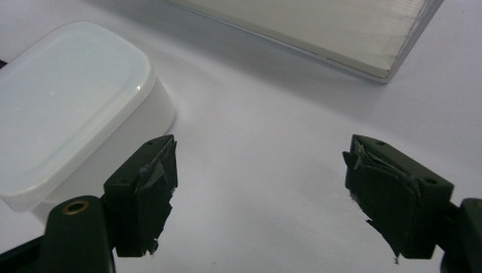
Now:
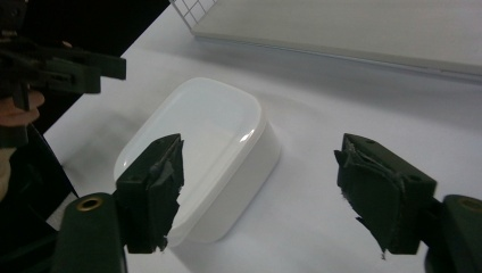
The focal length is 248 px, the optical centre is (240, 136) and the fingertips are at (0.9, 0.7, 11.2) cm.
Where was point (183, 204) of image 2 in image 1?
[45, 163]
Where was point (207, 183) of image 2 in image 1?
[79, 140]
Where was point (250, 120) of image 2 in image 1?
[138, 76]
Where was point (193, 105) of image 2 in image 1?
[75, 51]
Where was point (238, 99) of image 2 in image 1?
[128, 52]
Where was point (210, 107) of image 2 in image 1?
[96, 56]
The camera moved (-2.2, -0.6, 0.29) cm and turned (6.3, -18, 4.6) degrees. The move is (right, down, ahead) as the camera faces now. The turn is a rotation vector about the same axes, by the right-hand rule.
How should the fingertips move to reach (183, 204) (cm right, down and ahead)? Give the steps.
Match in image 1: (45, 163)
Lens distortion: small
With the camera's turn undone = (45, 163) rotated by (-6.3, 18, -4.6) degrees = (150, 195)
Disparity in x = 150 − 183 = -33 px
Pixels from centre = 150 − 240 = -90 px
Depth = (focal length × move right − pixels from centre × move ahead) ÷ disparity = (248 × (-2.2) − (-90) × 0.29) ÷ (-33) = (-545.6 − (-26.1)) ÷ (-33) = -519.5 ÷ (-33) = 15.7 cm
Right of the camera = (x − centre x) × depth ÷ focal length = (183 − 240) × 15.7 ÷ 248 = -3.6 cm
Down from the camera = (y − centre y) × depth ÷ focal length = (204 − 136) × 15.7 ÷ 248 = 4.3 cm
From the fingertips = (right, down, depth) − fingertips = (-3.6, 4.3, 15.7) − (0.9, 0.7, 11.2) = (-4.5, 3.6, 4.5) cm
Is that point where the fingertips would close? no
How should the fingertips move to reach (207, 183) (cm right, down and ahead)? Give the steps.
Match in image 1: (79, 140)
Lens distortion: small
With the camera's turn undone = (79, 140) rotated by (-6.3, 18, -4.6) degrees = (174, 174)
Disparity in x = 174 − 207 = -33 px
Pixels from centre = 174 − 240 = -66 px
Depth = (focal length × move right − pixels from centre × move ahead) ÷ disparity = (248 × (-2.2) − (-66) × 0.29) ÷ (-33) = (-545.6 − (-19.14)) ÷ (-33) = -526.46 ÷ (-33) = 16.0 cm
Right of the camera = (x − centre x) × depth ÷ focal length = (207 − 240) × 16.0 ÷ 248 = -2.1 cm
Down from the camera = (y − centre y) × depth ÷ focal length = (183 − 136) × 16.0 ÷ 248 = 3.0 cm
From the fingertips = (right, down, depth) − fingertips = (-2.1, 3.0, 16.0) − (0.9, 0.7, 11.2) = (-3.0, 2.3, 4.8) cm
Is that point where the fingertips would close? no
